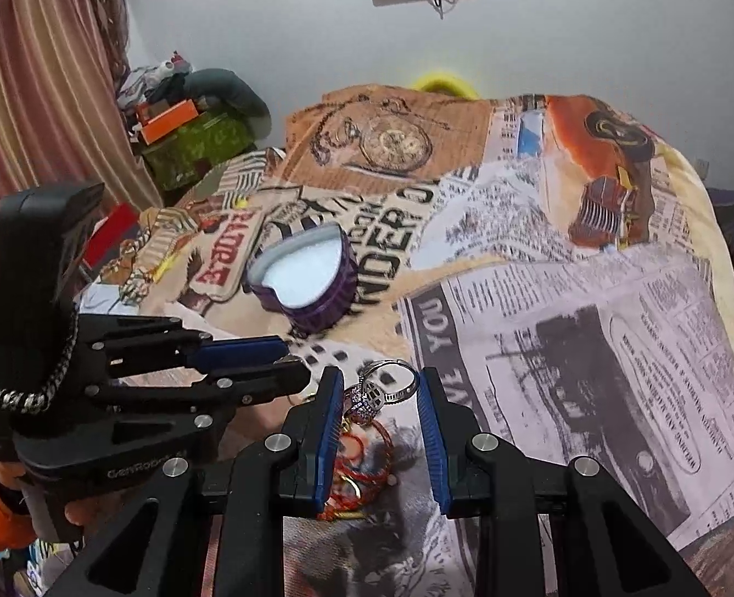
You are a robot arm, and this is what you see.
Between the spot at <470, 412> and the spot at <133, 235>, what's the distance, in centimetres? Looks like 131.7 centimetres.
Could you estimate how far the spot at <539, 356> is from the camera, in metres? Around 0.198 metres.
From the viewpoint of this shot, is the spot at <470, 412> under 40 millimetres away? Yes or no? No
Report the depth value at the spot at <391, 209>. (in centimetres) I'd estimate 35.2 centimetres.
